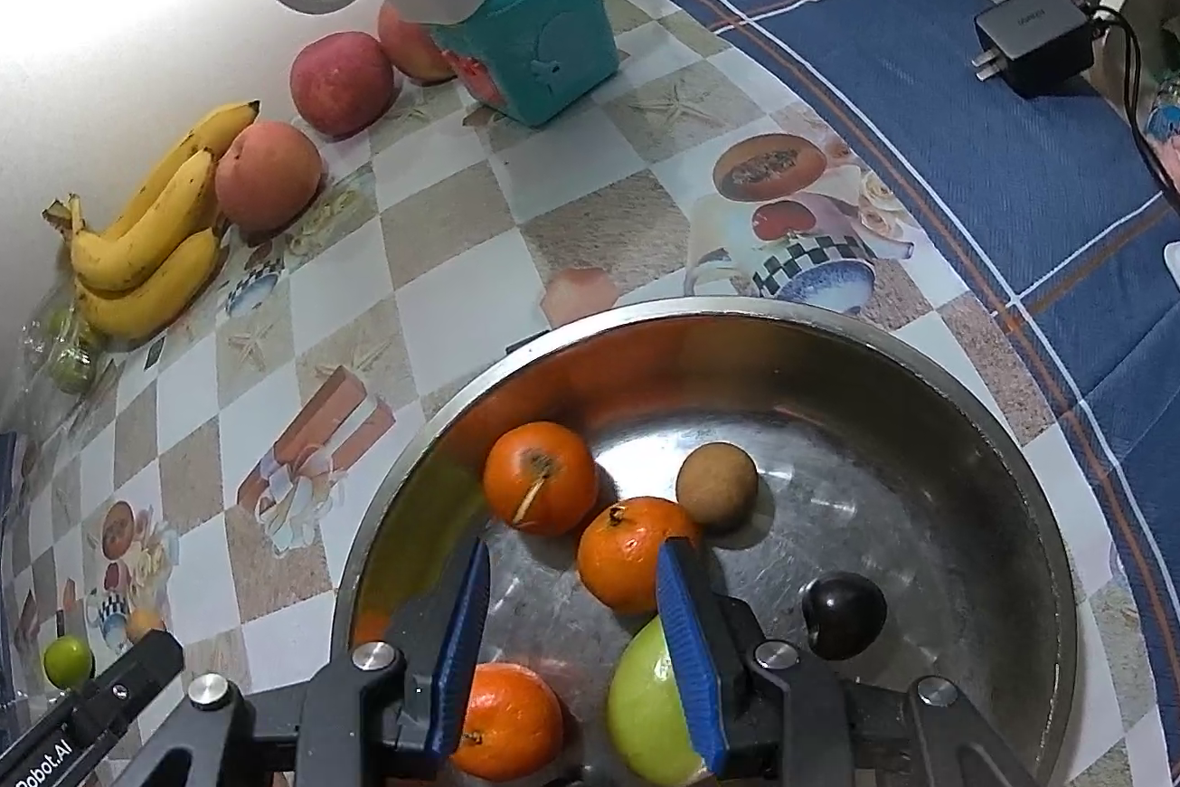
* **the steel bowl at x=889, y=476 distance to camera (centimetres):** 15.9
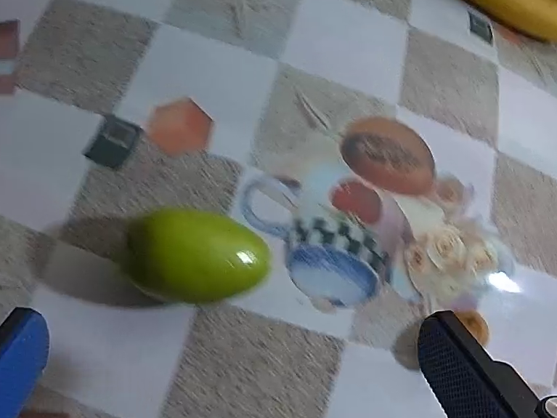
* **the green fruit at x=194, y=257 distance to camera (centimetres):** 15.5
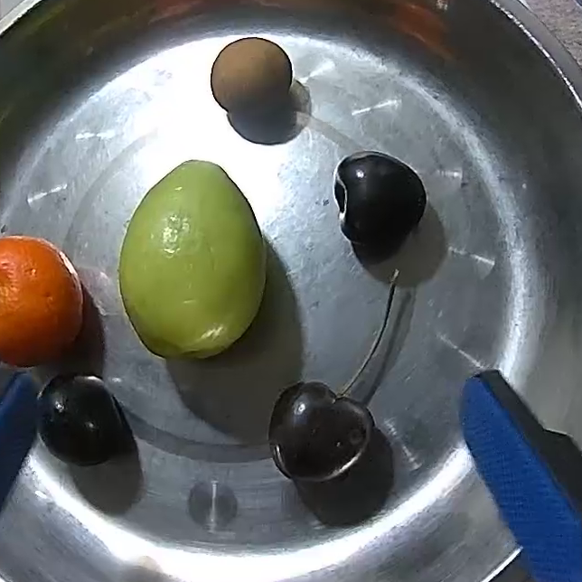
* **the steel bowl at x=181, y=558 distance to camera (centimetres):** 14.2
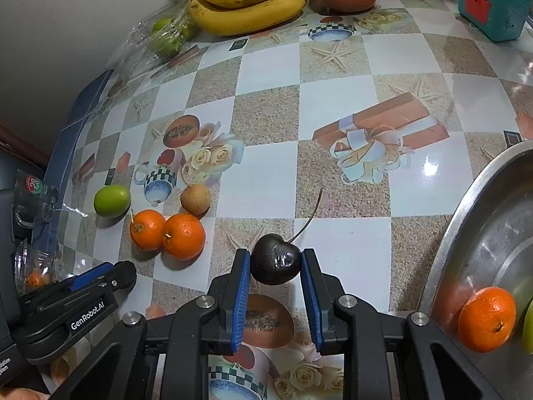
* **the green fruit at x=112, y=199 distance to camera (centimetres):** 21.8
